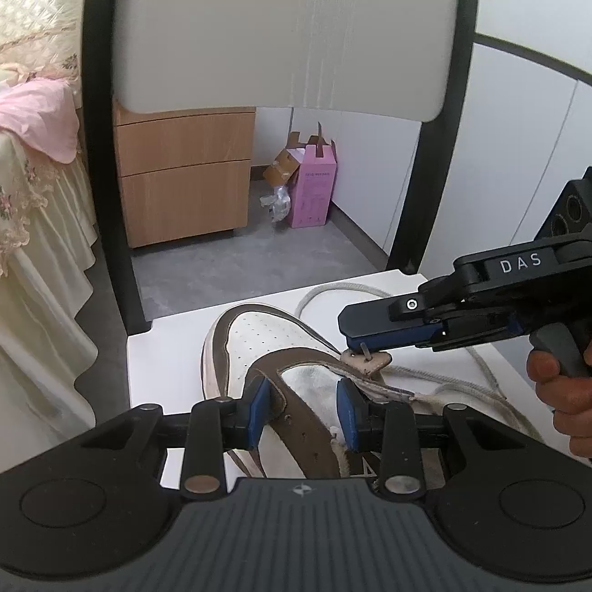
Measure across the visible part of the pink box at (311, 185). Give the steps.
True size ≈ 15.2 cm
Endpoints: (288, 185), (333, 186)
Apparent size = sqrt((333 - 288)^2 + (186 - 185)^2) = 45 px
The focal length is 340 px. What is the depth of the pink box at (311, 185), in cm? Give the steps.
Depth = focal length * true size / apparent size = 340 * 15.2 / 45 = 114.8 cm
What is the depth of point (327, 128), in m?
1.08
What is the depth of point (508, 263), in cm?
12.7
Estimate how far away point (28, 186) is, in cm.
40.1
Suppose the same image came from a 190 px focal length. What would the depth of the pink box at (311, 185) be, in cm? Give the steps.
Depth = focal length * true size / apparent size = 190 * 15.2 / 45 = 64.2 cm
